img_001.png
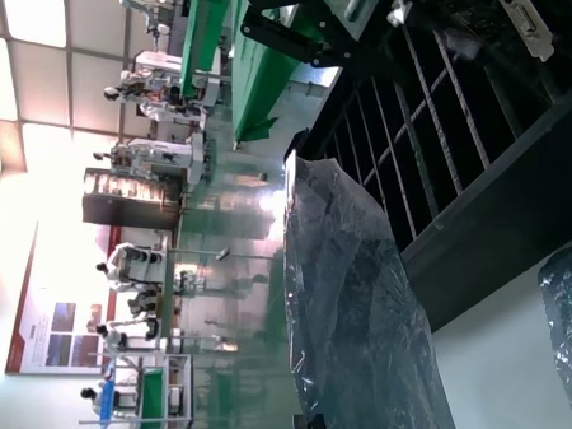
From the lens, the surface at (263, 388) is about 385 centimetres away.
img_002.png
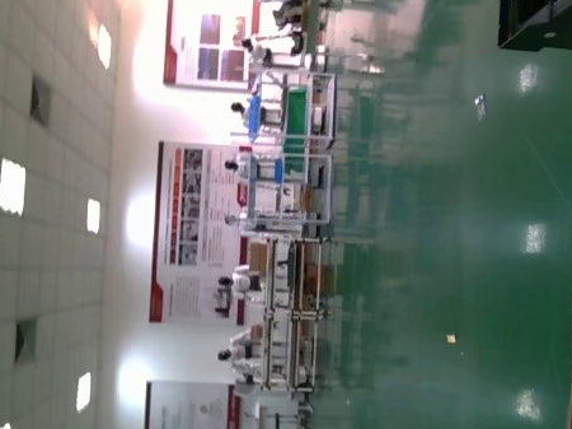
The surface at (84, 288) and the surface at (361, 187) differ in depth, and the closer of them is the surface at (361, 187).
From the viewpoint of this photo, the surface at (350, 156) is 568 centimetres away.
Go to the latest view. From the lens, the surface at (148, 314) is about 695 centimetres away.
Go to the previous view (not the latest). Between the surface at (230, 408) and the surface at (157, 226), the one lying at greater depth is the surface at (157, 226).
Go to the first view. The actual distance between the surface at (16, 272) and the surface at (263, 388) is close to 512 centimetres.
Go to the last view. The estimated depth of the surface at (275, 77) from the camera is 674 centimetres.
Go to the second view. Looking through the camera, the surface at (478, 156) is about 272 centimetres away.
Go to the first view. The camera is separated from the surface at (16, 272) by 726 centimetres.
